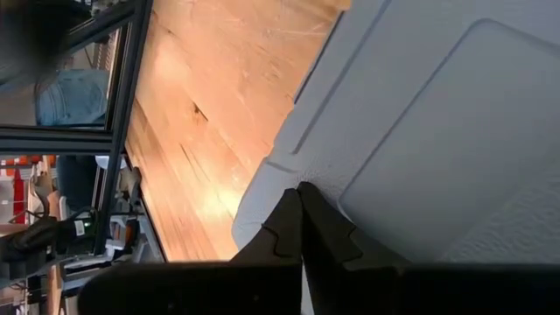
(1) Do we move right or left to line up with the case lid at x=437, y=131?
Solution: right
